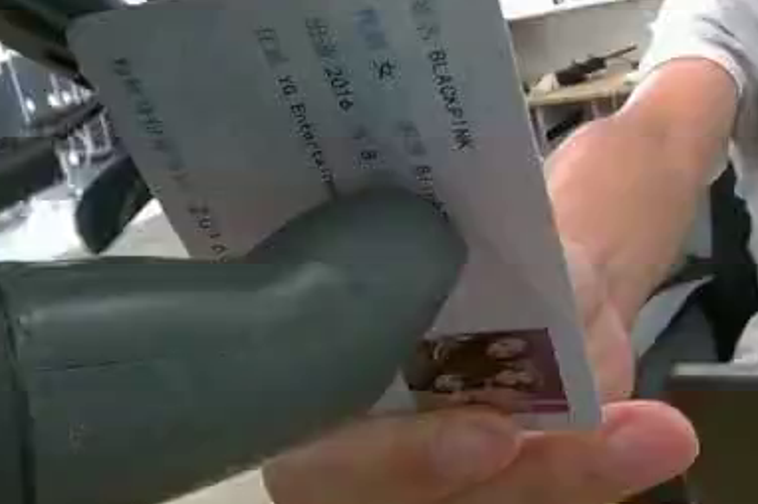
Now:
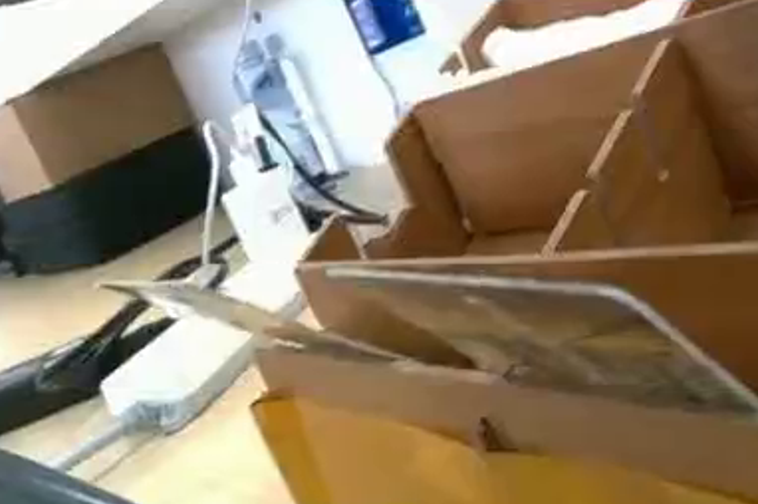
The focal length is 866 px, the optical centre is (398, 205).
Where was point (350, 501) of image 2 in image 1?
out of view
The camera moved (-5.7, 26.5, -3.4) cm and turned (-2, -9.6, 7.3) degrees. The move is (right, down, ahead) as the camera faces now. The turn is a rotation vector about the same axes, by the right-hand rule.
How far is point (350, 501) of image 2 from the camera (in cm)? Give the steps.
In image 1: out of view, so can't triangulate
Estimated depth ≈ 24.2 cm
